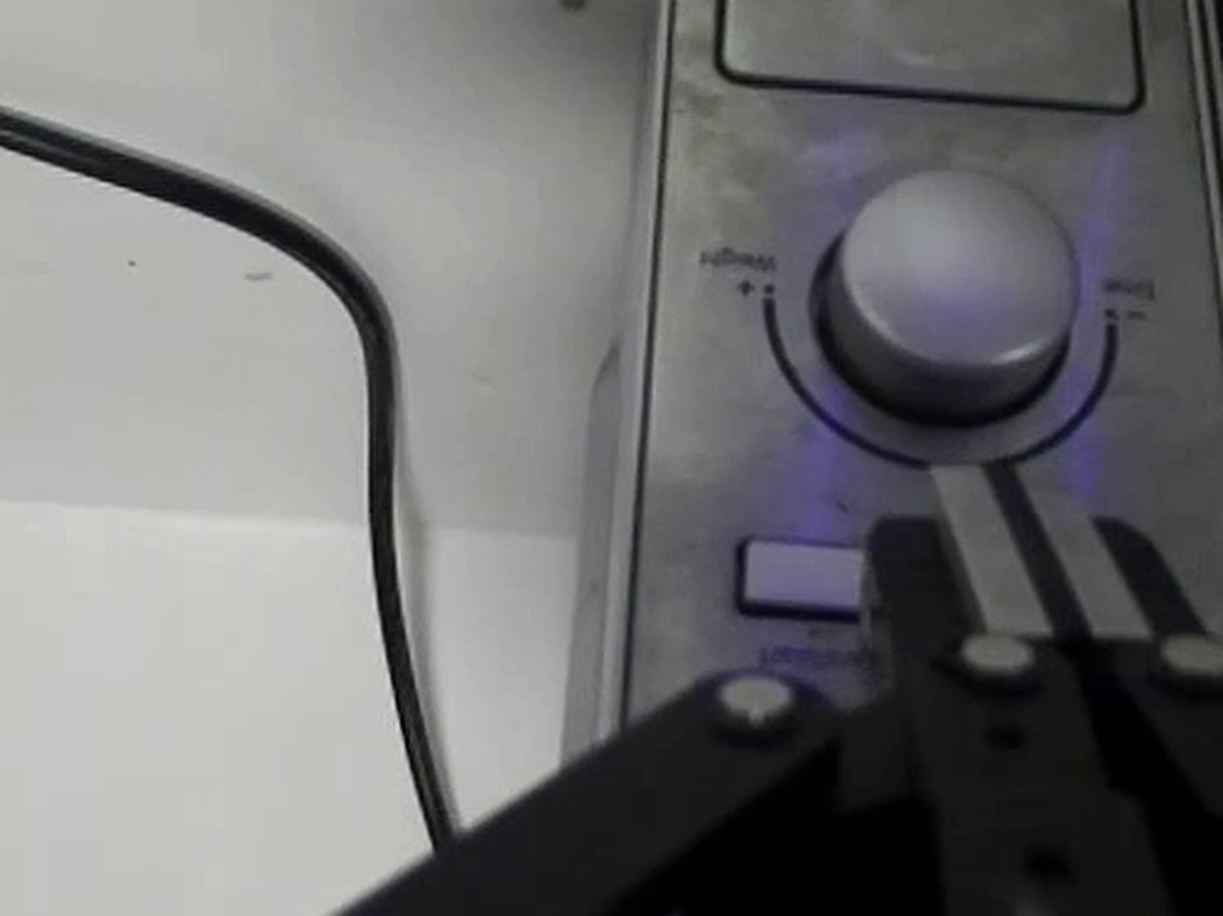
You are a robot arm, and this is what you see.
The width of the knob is 3.1 centimetres.
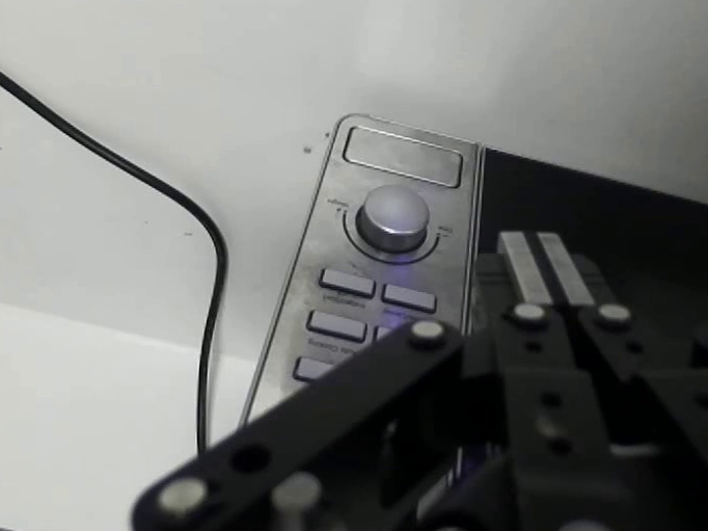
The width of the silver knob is 3.2 centimetres.
